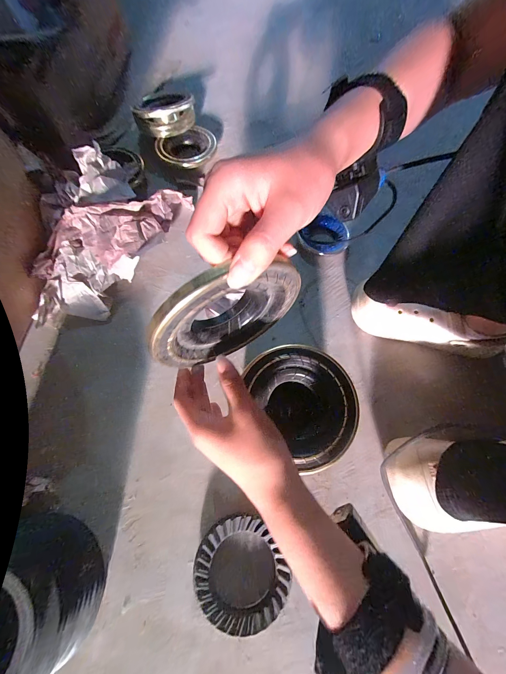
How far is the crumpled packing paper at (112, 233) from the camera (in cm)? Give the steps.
Opposite edges: (34, 321), (188, 197)
Physical size ≈ 31.6 cm
Apparent size = √((188 − 34)² + (321 − 197)²) = 198 px
Focal length ≈ 260 px
Distance = focal length × physical size / apparent size = 260 × 31.6 / 198 = 41.5 cm
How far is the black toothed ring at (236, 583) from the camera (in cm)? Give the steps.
Opposite edges: (240, 513), (240, 638)
Physical size ≈ 15.0 cm
Apparent size = 638 − 513 = 125 px
Distance = focal length × physical size / apparent size = 260 × 15.0 / 125 = 31.2 cm
